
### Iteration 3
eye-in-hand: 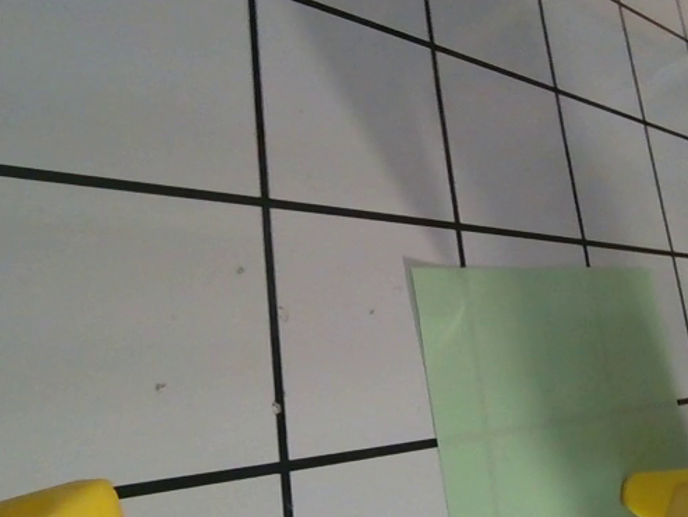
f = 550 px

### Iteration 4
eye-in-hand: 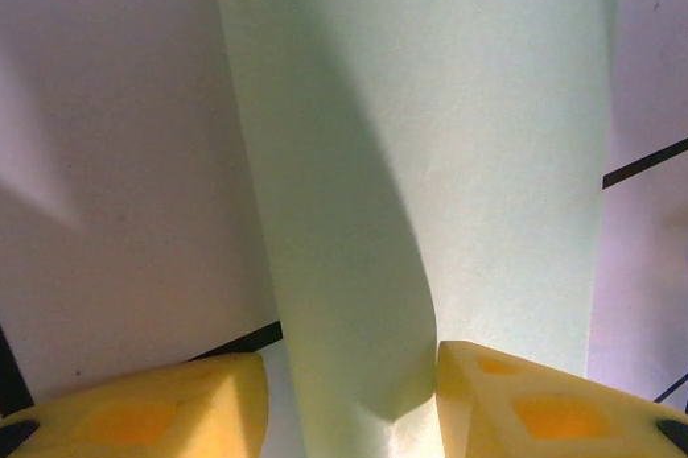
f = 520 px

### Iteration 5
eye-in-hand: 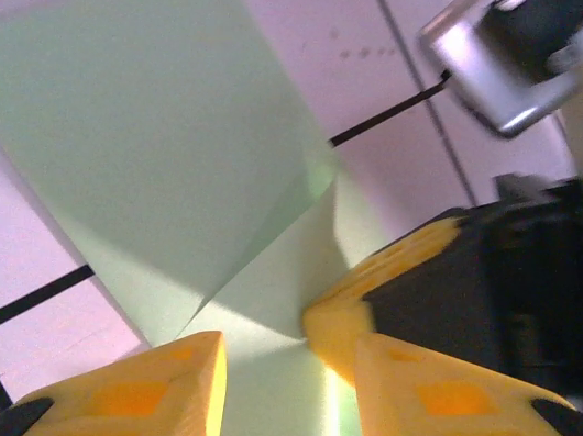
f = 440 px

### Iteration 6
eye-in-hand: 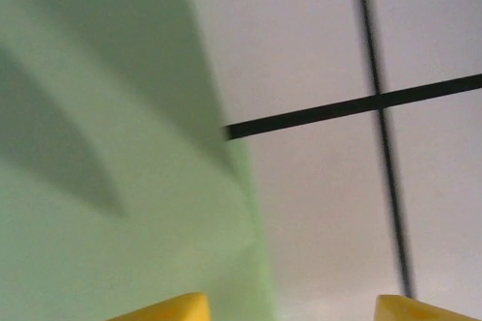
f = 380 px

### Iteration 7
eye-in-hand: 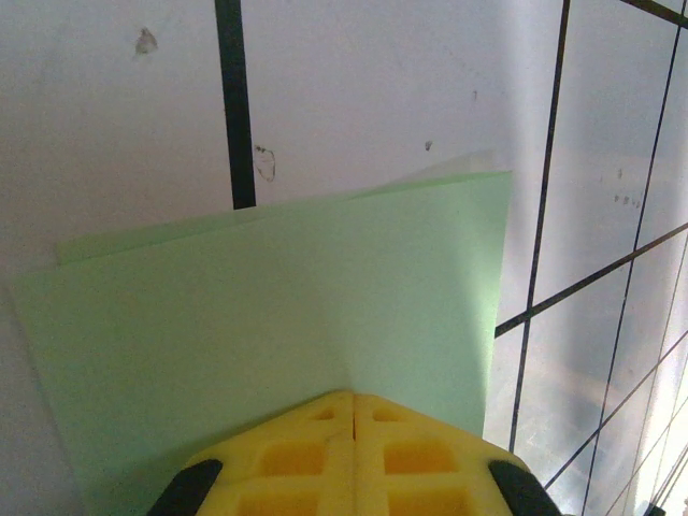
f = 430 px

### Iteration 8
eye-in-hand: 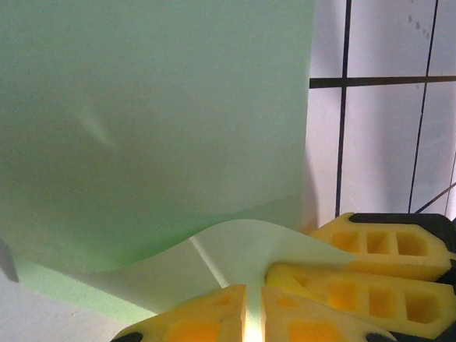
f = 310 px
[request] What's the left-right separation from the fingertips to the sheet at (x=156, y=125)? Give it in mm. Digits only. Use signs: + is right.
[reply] -26
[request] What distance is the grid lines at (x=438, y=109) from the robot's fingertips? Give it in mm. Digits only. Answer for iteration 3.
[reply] 233
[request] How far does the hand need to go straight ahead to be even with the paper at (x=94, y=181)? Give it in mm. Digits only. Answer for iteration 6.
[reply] 23
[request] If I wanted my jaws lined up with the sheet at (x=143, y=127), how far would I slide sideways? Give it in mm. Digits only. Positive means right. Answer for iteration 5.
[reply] -47
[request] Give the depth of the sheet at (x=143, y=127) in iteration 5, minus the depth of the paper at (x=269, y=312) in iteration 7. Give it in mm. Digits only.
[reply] 67
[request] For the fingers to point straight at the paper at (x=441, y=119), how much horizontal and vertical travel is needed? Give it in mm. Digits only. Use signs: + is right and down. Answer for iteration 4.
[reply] 18, -39
